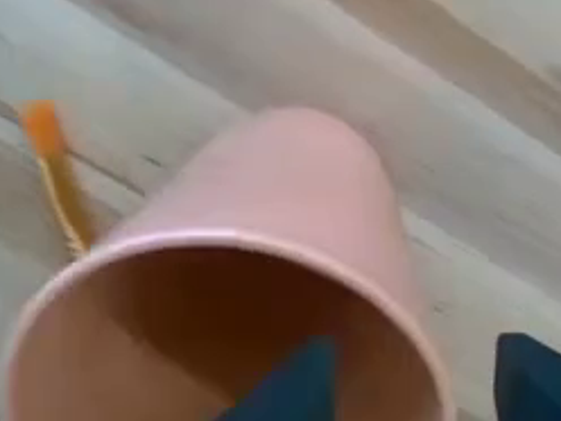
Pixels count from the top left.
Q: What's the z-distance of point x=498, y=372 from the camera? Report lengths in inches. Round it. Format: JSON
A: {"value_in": 4}
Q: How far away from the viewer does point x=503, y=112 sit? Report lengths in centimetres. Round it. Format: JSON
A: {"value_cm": 22}
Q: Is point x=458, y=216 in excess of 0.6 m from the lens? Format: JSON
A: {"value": false}
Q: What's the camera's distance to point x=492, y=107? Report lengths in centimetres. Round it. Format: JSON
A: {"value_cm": 22}
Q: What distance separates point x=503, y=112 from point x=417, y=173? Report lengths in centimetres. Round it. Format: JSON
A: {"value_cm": 3}
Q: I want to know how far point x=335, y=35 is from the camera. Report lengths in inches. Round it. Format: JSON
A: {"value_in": 9}
